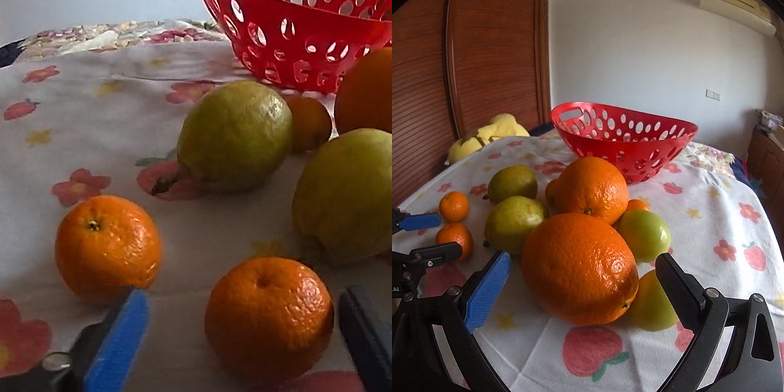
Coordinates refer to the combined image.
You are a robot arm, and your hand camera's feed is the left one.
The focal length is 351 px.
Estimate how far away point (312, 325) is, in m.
0.10
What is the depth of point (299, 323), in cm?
10.1
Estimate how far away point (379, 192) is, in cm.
13.2
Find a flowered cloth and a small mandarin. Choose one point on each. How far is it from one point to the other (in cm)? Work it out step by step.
Flowered cloth: pixel (21, 166), depth ≈ 19.9 cm
Small mandarin: pixel (268, 319), depth ≈ 10.1 cm
Gap in the image plane ≈ 16.8 cm
Depth gap = 19.9 - 10.1 = 9.8 cm
Straight-line distance = √(gap in the image plane² + depth gap²) = √(16.8² + 9.8²) = 19.4 cm
